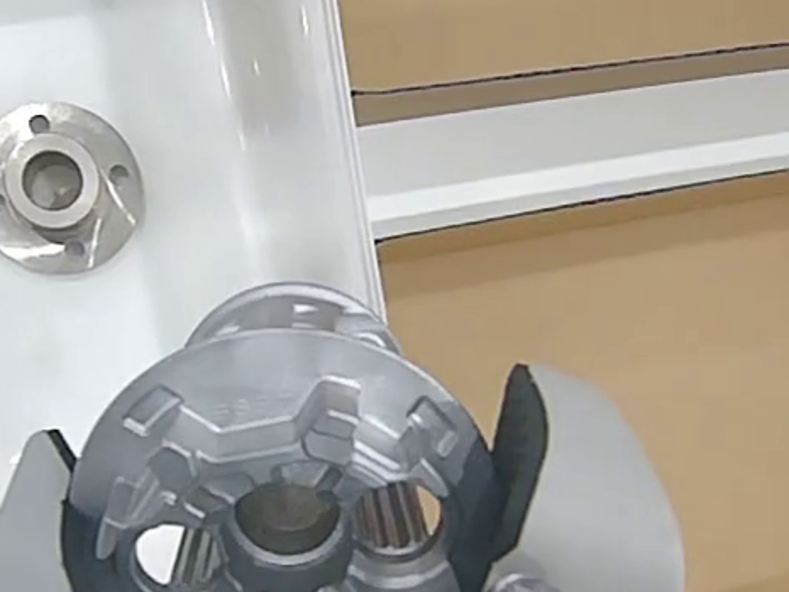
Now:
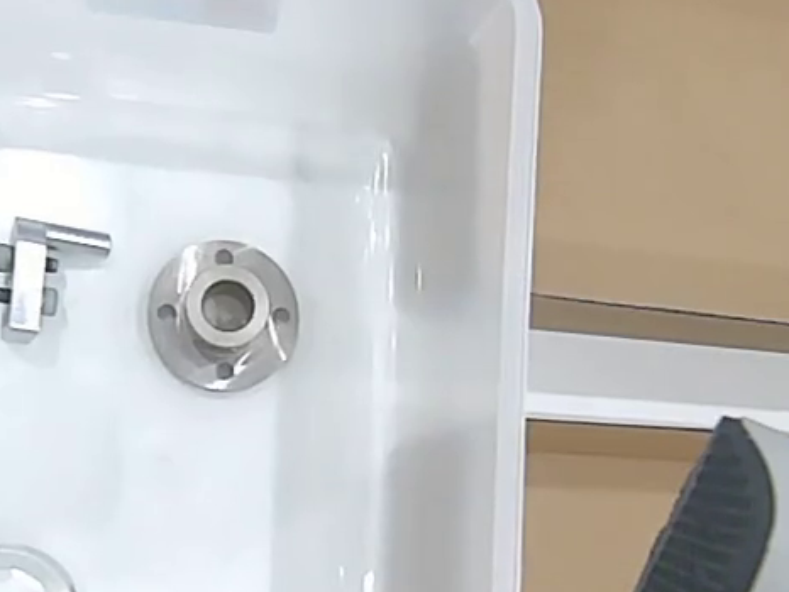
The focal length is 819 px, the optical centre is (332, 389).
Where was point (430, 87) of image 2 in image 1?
out of view
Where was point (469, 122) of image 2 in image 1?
out of view
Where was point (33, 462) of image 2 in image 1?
out of view
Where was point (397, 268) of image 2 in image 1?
[234, 90]
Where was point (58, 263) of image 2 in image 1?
out of view
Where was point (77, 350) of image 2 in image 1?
out of view
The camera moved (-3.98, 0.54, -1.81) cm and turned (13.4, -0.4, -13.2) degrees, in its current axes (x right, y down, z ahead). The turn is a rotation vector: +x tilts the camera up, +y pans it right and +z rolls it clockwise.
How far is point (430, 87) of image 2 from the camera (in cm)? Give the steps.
Match in image 1: out of view, so can't triangulate
Depth ≈ 28.8 cm
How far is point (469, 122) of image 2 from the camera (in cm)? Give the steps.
Match in image 1: out of view, so can't triangulate
Depth ≈ 25.5 cm
